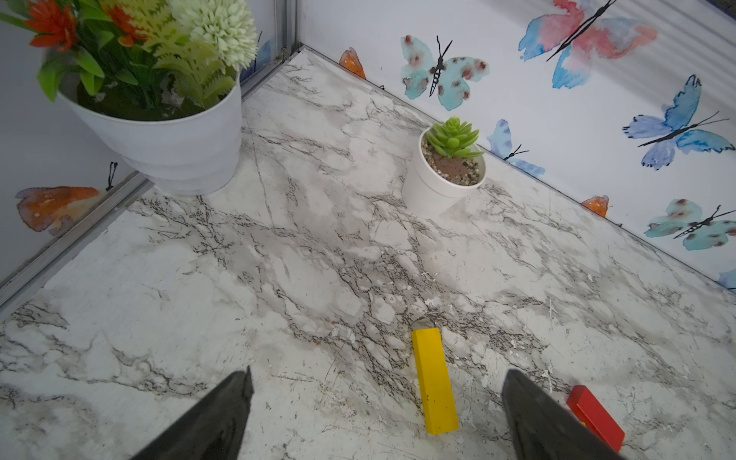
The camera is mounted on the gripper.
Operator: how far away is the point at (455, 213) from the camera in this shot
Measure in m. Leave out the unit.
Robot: 0.392
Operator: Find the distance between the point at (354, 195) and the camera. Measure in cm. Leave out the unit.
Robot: 35.3
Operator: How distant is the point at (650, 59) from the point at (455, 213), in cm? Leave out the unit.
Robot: 31.5
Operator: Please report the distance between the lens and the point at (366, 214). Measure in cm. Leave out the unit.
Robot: 34.6
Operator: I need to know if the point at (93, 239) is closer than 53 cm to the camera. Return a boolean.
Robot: True
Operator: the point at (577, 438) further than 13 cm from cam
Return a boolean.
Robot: False
